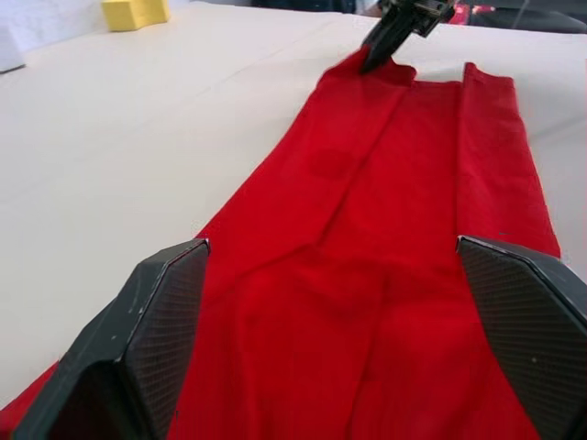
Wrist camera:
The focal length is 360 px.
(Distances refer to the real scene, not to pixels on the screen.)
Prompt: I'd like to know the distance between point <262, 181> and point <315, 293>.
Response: About 11.1 cm.

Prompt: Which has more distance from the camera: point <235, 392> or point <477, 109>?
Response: Point <477, 109>.

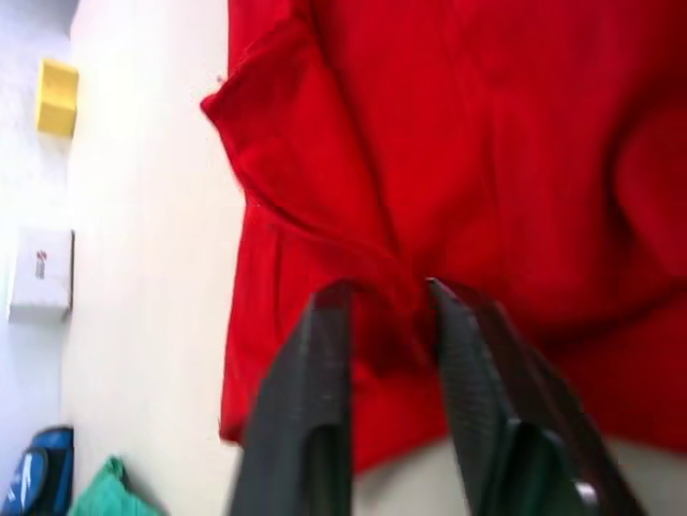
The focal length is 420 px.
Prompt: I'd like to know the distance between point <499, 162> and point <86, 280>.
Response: About 51.9 cm.

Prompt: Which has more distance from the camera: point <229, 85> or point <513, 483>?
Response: Point <229, 85>.

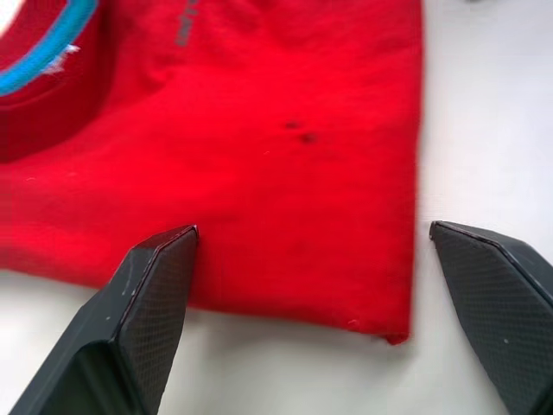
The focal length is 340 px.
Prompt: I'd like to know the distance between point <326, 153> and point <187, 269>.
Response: About 5.3 cm.

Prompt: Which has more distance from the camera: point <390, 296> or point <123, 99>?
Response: Point <123, 99>.

